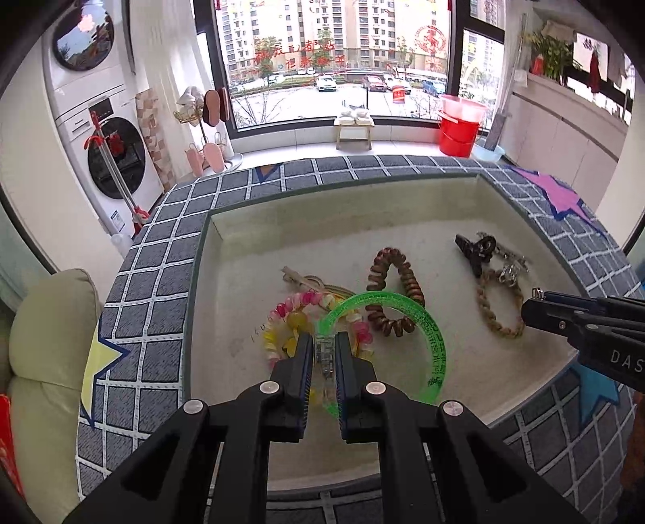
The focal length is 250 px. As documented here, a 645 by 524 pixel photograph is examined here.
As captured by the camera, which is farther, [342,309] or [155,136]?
[155,136]

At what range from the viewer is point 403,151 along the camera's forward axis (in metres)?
1.56

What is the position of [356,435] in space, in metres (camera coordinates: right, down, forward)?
(0.009, 0.047, 0.062)

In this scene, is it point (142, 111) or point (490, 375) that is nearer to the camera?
point (490, 375)

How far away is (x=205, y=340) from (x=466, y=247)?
207 mm

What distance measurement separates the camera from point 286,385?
7.8 cm

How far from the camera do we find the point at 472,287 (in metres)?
0.17

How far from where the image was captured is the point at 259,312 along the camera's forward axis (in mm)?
168

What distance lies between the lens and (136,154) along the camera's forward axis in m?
1.05

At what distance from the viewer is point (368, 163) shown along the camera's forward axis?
0.978 ft

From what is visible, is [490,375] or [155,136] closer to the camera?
[490,375]

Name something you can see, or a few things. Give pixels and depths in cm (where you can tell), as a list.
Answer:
- beige tray (242, 225): 21.0 cm
- translucent green bangle (437, 347)

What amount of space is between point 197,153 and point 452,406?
5.723 ft

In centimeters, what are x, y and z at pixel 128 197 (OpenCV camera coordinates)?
(-87.5, -34.7, 81.2)

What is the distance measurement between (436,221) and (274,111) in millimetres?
1846

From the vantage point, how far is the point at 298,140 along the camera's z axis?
168.2cm

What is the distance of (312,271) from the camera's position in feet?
0.62

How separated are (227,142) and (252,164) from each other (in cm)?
29.9
